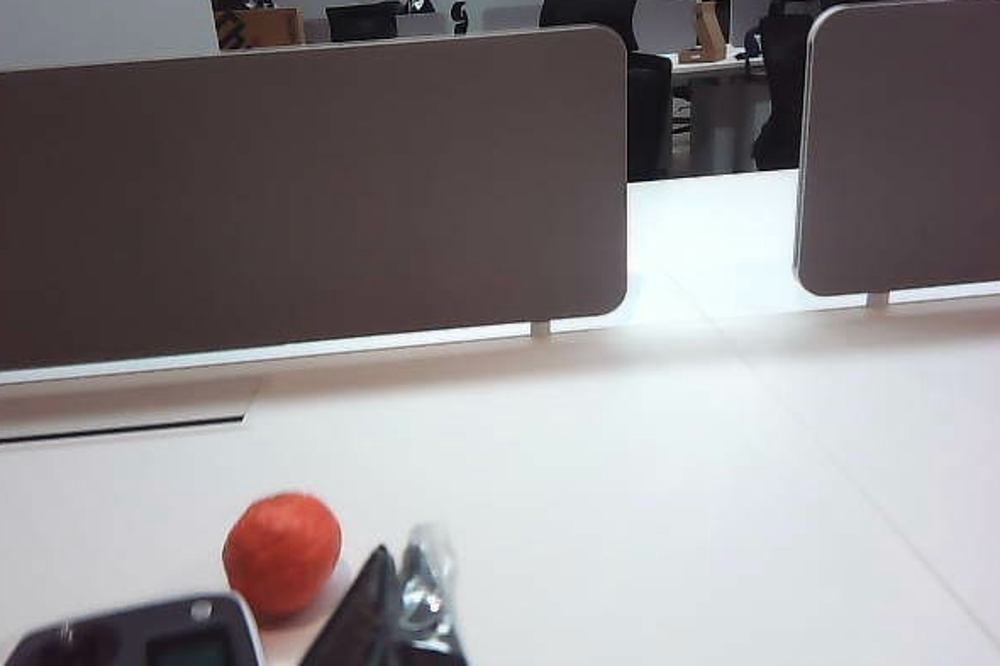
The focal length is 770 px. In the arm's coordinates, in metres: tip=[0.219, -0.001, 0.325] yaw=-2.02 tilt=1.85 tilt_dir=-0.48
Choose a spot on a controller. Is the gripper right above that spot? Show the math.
Controller: pixel (136, 638)
Going straight down, the gripper lands: below the image
Error right in the image ≈ -0.209 m
Error up in the image ≈ 0.281 m
Image right, in the arm's axes = (cos(yaw), sin(yaw)) = (cos(-2.02), sin(-2.02)) = (-0.434, -0.901)
Image up, in the arm's axes = (-sin(yaw), cos(yaw)) = (0.901, -0.434)
Move = error right × image right + error up × image up = -0.209 × (-0.434, -0.901) + 0.281 × (0.901, -0.434) = (0.344, 0.066) m
Goal = tip + move = (0.219, -0.001) + (0.344, 0.066) = (0.563, 0.065) m
Distance to move = √(0.344² + 0.066²) = 0.350 m
Lined up (within 0.02 m)? 0.350 ≥ 0.02, so no
